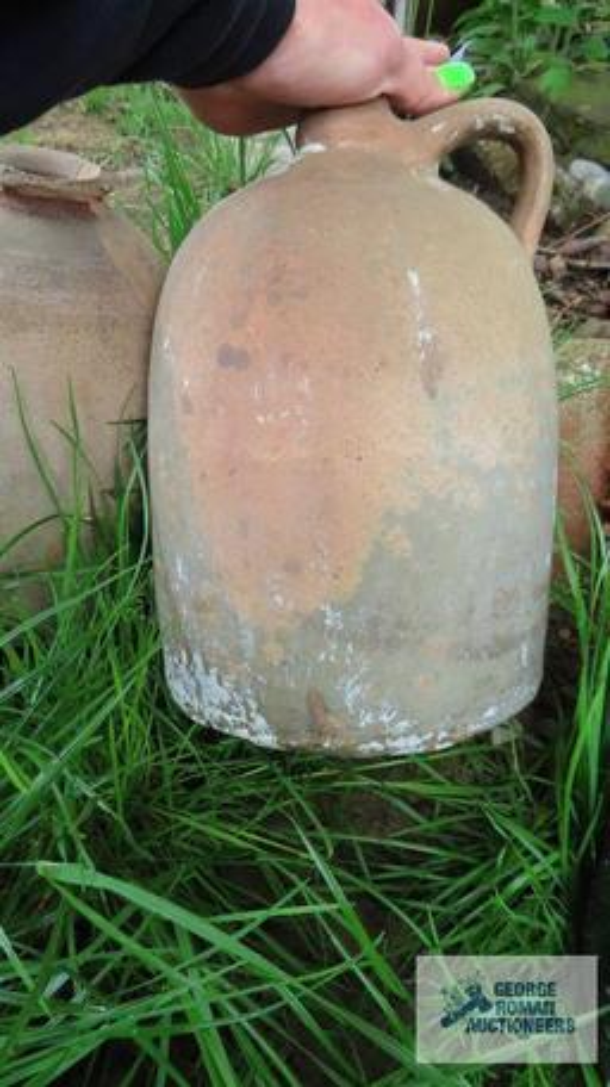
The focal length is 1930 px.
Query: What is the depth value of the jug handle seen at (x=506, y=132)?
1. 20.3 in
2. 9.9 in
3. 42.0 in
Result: 3. 42.0 in
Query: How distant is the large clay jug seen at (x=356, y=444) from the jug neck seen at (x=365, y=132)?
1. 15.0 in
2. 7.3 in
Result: 2. 7.3 in
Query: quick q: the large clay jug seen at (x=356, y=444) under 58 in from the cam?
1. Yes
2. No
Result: 1. Yes
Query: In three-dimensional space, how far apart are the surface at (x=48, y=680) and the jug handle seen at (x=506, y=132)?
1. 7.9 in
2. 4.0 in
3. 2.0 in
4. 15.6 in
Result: 4. 15.6 in
